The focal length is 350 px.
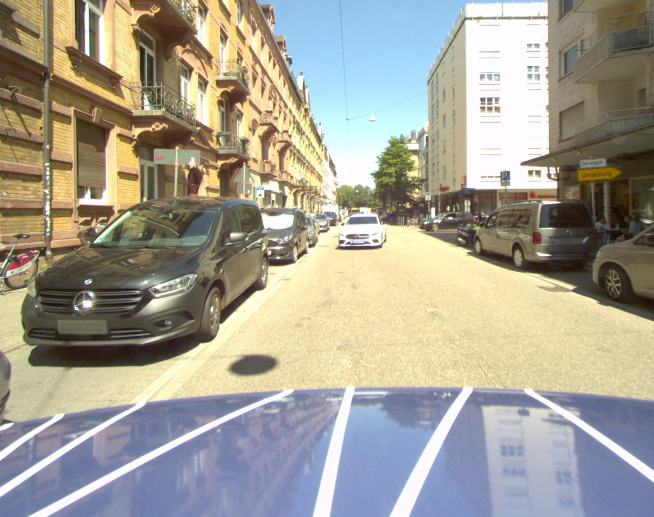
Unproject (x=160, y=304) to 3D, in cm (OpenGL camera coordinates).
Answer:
(-156, -41, -353)

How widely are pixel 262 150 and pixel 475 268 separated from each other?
19.6 m

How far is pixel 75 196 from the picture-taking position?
8.92 m

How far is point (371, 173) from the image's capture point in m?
51.6

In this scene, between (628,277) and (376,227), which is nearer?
(628,277)

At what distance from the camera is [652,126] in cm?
941

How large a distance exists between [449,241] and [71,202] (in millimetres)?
16060

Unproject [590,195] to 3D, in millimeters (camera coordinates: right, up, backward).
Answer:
(11976, 2834, -14745)

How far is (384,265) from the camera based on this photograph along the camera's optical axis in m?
10.7

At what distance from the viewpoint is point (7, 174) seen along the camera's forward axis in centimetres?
695

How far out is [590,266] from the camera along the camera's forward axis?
781cm

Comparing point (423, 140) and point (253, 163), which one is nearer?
point (253, 163)

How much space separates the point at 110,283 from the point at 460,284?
6723 millimetres

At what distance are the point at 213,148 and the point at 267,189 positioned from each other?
8.26 metres

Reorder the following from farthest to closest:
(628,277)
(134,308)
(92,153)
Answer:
(92,153) → (628,277) → (134,308)

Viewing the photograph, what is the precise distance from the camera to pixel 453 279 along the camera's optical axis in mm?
8490

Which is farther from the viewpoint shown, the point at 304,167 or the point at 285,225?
the point at 304,167

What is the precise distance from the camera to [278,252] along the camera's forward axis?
9637 millimetres

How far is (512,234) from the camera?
371 inches

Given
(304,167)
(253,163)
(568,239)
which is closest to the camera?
(568,239)

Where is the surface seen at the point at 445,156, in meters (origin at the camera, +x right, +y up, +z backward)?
(12.67, 10.80, -35.05)

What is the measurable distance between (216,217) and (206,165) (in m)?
11.6

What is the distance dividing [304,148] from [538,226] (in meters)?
41.4
